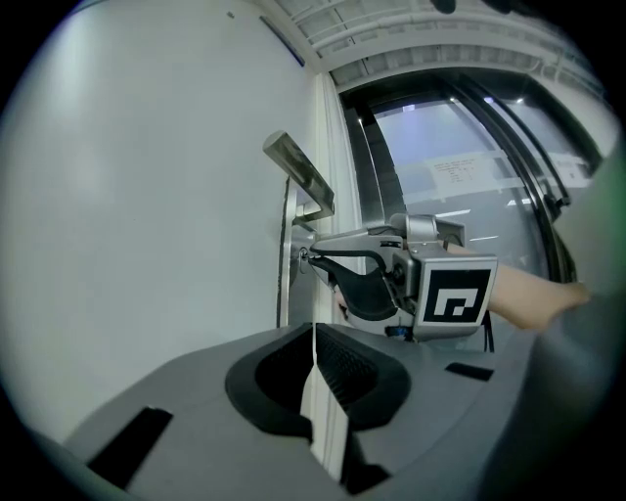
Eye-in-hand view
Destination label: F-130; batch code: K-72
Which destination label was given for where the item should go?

F-130

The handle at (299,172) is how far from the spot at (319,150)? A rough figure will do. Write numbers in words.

twenty-six centimetres

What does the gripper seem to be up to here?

Working on a door's lock or handle

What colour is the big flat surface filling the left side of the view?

White

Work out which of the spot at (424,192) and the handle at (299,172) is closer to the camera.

the handle at (299,172)

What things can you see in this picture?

There is a white door with a metal lever, grippers, a person's arm, and a dark-framed glass panel.

